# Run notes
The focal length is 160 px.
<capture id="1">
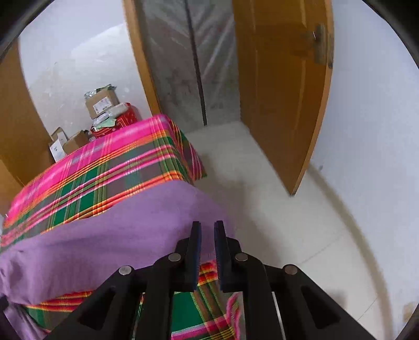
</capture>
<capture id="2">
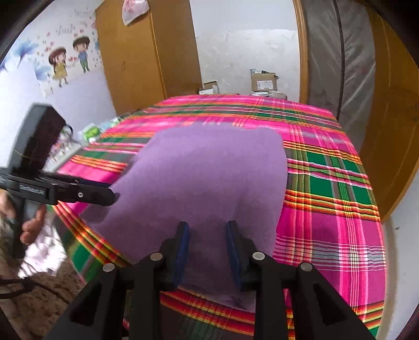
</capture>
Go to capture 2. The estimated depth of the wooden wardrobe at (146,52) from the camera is 84.4 centimetres.
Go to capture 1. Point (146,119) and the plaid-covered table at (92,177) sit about 21.6 centimetres from each other.
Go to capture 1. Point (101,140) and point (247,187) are 92.8 centimetres apart.
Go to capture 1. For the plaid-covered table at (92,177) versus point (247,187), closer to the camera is the plaid-covered table at (92,177).
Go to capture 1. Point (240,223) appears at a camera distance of 91.6 centimetres.
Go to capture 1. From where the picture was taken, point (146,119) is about 38.8 centimetres away.
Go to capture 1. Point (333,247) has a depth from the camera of 68.9 centimetres.
